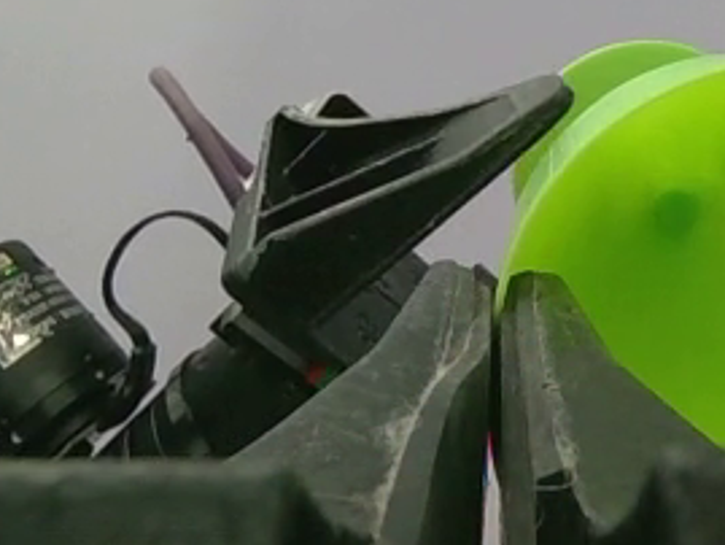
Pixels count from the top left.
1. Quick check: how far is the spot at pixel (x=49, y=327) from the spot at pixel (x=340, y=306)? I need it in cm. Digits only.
10.8
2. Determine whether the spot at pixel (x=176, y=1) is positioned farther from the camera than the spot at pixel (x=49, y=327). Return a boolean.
True
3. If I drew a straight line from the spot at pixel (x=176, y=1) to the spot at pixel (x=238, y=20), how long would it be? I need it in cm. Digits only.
4.5
